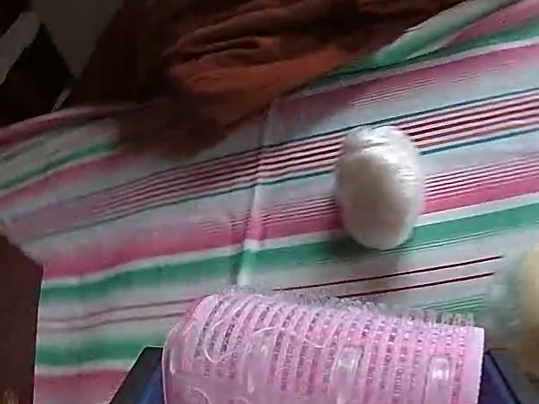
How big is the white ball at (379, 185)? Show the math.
Physical span ~ 5.7 cm
Edges: (379, 126), (379, 250)
Apparent span = 250 - 126 = 124 px
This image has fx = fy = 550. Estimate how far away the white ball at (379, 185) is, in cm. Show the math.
Depth = focal length * physical span / apparent span = 550 * 5.7 / 124 = 25.3 cm
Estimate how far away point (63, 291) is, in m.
0.321
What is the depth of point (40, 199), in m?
0.404
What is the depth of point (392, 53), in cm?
33.4
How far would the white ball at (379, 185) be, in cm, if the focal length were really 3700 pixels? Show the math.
Depth = focal length * physical span / apparent span = 3700 * 5.7 / 124 = 170.1 cm
